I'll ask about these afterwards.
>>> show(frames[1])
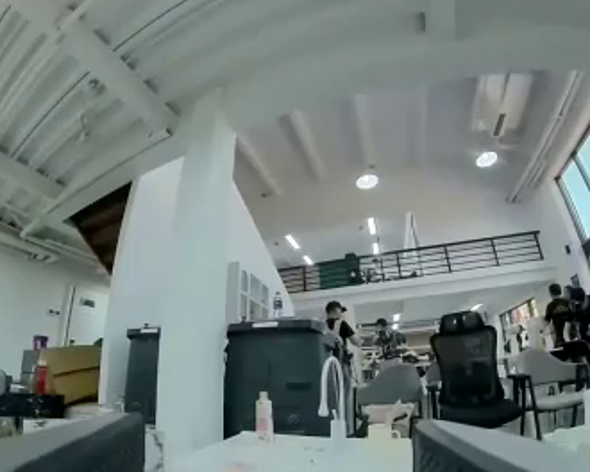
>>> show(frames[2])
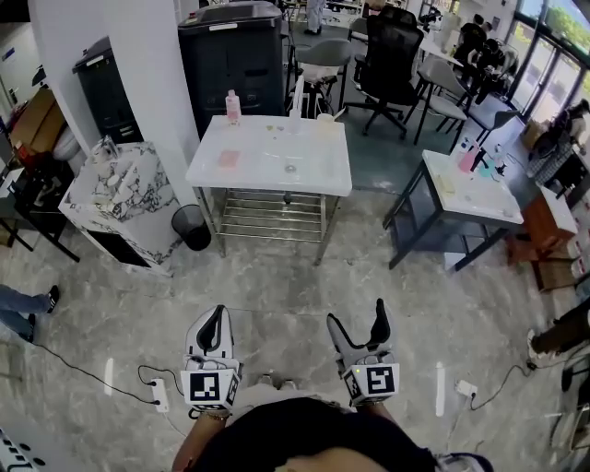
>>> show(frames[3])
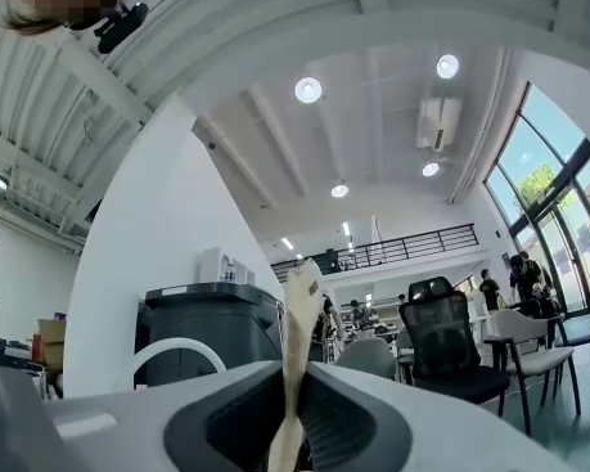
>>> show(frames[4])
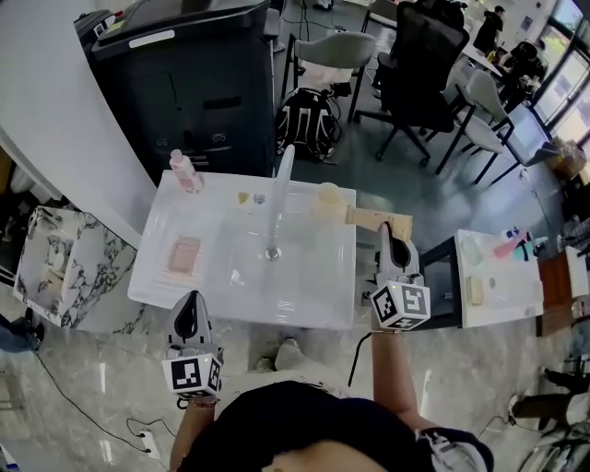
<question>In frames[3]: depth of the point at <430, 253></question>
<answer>5.2 m</answer>
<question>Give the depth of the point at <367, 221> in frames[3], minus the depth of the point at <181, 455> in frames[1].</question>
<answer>5.4 m</answer>
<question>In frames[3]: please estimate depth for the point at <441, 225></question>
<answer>5.3 m</answer>
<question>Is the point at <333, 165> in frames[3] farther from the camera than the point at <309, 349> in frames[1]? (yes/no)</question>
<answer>yes</answer>
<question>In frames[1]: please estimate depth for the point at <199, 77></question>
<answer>1.7 m</answer>
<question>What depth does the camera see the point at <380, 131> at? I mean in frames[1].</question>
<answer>5.9 m</answer>
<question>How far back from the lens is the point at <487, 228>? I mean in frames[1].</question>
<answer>6.0 m</answer>
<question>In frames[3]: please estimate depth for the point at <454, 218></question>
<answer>5.2 m</answer>
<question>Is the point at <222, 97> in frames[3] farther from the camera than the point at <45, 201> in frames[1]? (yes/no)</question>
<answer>no</answer>
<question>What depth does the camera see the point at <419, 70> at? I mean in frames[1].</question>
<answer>1.5 m</answer>
